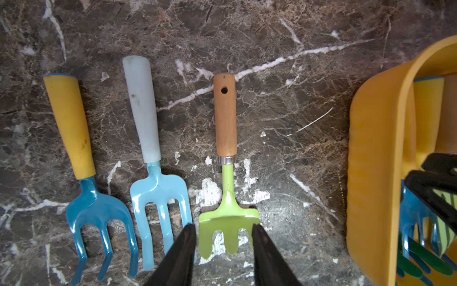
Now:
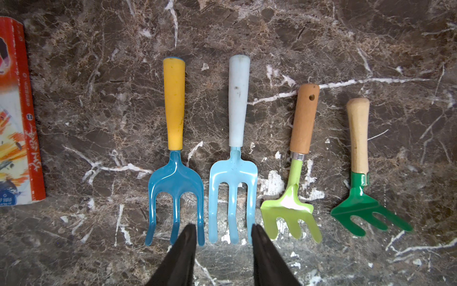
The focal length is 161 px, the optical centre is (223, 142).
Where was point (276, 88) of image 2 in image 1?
[191, 85]
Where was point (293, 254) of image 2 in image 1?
[246, 264]
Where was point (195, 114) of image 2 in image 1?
[104, 132]
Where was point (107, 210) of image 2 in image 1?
[33, 253]
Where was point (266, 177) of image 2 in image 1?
[200, 187]
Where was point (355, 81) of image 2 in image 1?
[285, 59]
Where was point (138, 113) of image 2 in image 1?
[41, 143]
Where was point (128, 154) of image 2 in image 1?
[41, 190]
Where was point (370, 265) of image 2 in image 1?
[336, 261]
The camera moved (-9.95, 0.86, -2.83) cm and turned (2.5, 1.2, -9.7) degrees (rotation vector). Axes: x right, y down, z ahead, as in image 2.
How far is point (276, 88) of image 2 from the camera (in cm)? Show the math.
Same point in image 1: (191, 85)
Lens distortion: small
Without the rotation = (191, 85) rotated by (-2.5, -1.2, 9.7) degrees = (197, 88)
Disparity in x = 197 - 276 = -79 px
Pixels from centre = 197 - 223 = -26 px
Depth = (focal length * move right - pixels from centre * move ahead) / disparity = (161 * (-9.95) - (-26) * (-2.83)) / (-79) = (-1601.95 - 73.58) / (-79) = -1675.53 / (-79) = 21.2 cm
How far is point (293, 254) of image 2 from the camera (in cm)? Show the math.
Same point in image 1: (246, 264)
Lens distortion: small, but non-square pixels can throw off triangulation
Depth by eye: about 22.8 cm
